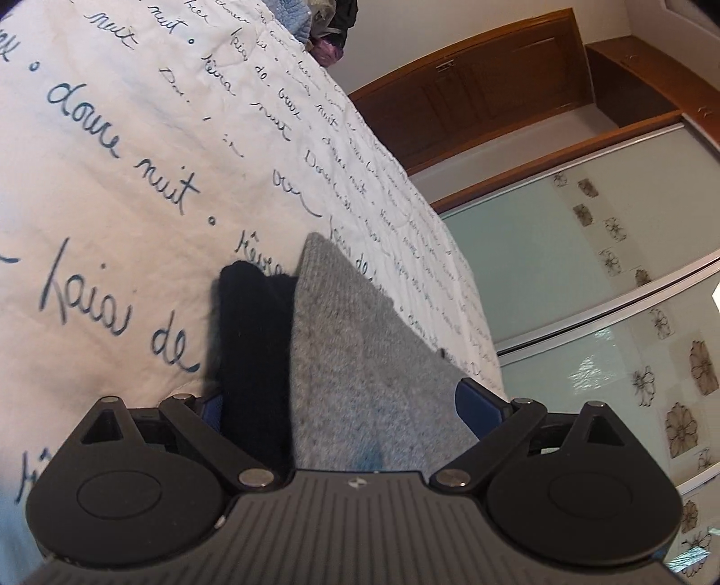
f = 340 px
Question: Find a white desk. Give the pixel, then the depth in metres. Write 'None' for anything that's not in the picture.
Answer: None

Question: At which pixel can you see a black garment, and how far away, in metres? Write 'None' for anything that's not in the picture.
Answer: (252, 341), 0.14 m

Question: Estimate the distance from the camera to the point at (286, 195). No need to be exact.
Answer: 0.22 m.

